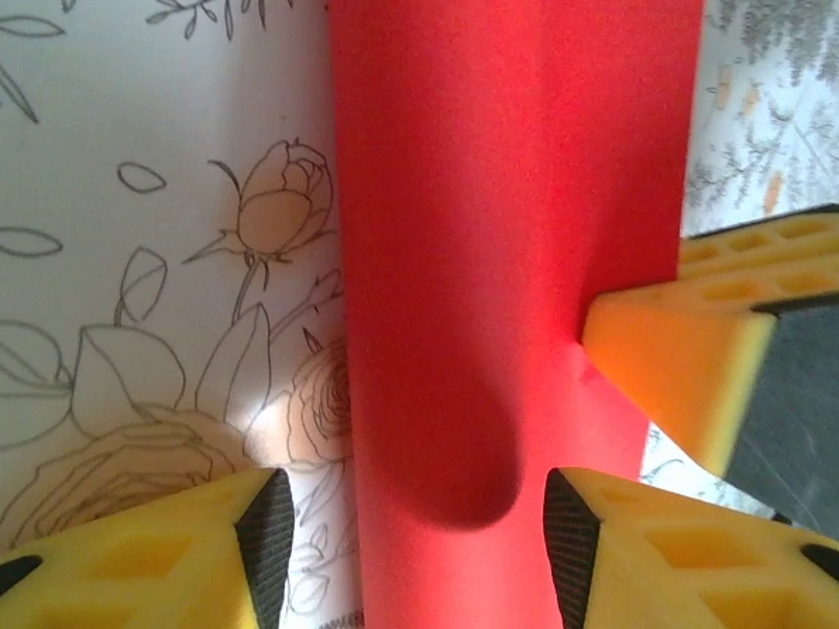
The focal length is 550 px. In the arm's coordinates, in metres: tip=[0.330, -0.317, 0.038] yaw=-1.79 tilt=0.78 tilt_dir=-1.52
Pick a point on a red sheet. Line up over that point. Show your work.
Red sheet: at (513, 86)
Spot straight below the gripper: (418, 492)
Offset right in the picture ~ 0.011 m
Offset up in the picture ~ 0.065 m
Picture right, in the arm's axes = (cos(yaw), sin(yaw)) = (cos(-1.79), sin(-1.79)) = (-0.217, -0.976)
Picture up, in the arm's axes = (-sin(yaw), cos(yaw)) = (0.976, -0.217)
Move = offset right * picture right + offset up * picture up = 0.011 * (-0.217, -0.976) + 0.065 * (0.976, -0.217) = (0.061, -0.025) m
New position = tip + move = (0.330, -0.317) + (0.061, -0.025) = (0.391, -0.342) m
Length of the move = sqrt(0.061**2 + (-0.025)**2) = 0.066 m
Lined up before the move (within 0.02 m)? 0.066 >= 0.02, so no
